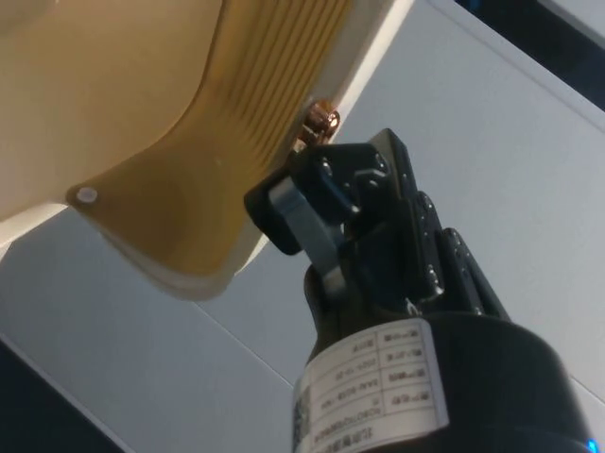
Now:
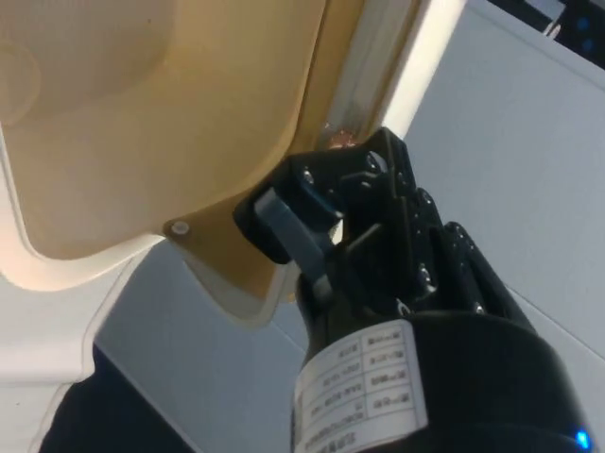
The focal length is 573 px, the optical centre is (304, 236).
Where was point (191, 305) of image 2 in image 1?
[75, 263]
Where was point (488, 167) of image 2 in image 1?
[384, 123]
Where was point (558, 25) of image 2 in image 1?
out of view
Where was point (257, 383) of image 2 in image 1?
[151, 341]
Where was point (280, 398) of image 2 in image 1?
[176, 355]
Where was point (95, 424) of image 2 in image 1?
out of view
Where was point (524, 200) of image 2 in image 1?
[416, 156]
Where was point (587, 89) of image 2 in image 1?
[477, 49]
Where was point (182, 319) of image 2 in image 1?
[66, 278]
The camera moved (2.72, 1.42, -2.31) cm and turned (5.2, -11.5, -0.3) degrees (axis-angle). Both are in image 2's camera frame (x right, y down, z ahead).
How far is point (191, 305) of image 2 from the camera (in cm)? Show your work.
In image 1: (75, 263)
Lens distortion: small
With the camera's turn undone = (75, 263) rotated by (-5.2, 11.5, 0.3) degrees = (199, 312)
Disparity in x = 199 - 191 = 8 px, too small to triangulate
Estimated depth ≈ 146.6 cm
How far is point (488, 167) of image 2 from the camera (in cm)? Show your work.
In image 1: (384, 123)
Lens distortion: small
With the camera's turn undone = (384, 123) rotated by (-5.2, 11.5, 0.3) degrees = (505, 173)
Disparity in x = 505 - 488 = 17 px
Pixels from centre = 505 - 304 = 201 px
Depth = (focal length * move right - pixels from centre * move ahead) / disparity = (573 * 2.72 - 201 * (-2.31)) / 17 = (1558.56 - (-464.31)) / 17 = 2022.87 / 17 = 119.0 cm
